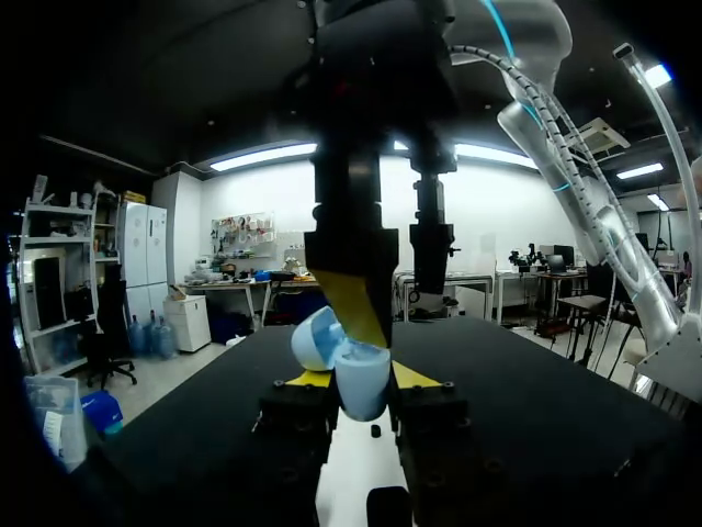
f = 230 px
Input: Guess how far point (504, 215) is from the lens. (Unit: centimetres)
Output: 306.4 centimetres.
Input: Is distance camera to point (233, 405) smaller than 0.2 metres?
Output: No.
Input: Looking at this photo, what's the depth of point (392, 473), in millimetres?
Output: 146 millimetres.
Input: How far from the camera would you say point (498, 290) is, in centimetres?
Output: 271.3 centimetres.
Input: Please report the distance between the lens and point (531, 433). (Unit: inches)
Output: 6.4 inches.
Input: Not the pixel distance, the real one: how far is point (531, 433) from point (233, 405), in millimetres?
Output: 378 millimetres.
